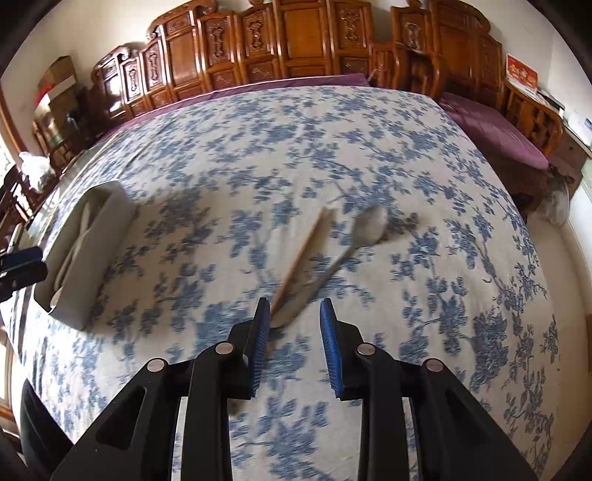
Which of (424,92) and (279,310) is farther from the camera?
(424,92)

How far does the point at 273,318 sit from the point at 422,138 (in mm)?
350

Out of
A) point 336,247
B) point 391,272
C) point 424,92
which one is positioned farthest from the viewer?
point 424,92

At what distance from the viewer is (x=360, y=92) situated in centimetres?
43.7

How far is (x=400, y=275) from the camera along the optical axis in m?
0.179

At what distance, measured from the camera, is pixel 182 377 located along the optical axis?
0.067 meters

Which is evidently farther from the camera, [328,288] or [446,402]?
[328,288]

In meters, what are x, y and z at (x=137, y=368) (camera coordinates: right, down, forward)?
(-0.145, 0.109, 0.151)

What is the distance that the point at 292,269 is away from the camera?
19.4cm

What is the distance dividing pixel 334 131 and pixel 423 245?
23.2cm

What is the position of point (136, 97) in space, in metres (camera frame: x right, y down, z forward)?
(-1.098, -1.056, 1.020)

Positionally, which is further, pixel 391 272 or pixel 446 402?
pixel 391 272

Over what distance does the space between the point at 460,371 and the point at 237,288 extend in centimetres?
20.1

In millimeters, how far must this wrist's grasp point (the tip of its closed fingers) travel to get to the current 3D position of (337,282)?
64

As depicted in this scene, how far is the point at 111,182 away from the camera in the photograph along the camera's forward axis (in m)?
0.245

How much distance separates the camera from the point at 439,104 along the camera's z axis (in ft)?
1.831

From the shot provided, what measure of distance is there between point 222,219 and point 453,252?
0.795 feet

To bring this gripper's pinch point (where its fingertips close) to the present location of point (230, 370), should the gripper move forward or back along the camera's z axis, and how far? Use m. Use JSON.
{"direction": "back", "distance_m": 0.060}

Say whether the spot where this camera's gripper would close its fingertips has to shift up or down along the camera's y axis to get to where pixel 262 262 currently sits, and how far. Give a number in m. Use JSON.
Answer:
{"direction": "up", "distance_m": 0.025}

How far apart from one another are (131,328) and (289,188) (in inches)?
9.05

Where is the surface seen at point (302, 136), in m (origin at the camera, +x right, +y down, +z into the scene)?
(0.012, -0.174, 0.319)

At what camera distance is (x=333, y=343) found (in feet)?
0.276

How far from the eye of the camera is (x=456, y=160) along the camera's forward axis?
0.859 feet

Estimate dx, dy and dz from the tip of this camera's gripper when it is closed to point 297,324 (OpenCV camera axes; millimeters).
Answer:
(1, 20, 38)

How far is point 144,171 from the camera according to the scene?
1.118ft

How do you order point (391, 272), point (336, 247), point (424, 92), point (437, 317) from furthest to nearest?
1. point (424, 92)
2. point (336, 247)
3. point (391, 272)
4. point (437, 317)

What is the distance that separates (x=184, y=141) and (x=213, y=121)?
8.3 centimetres
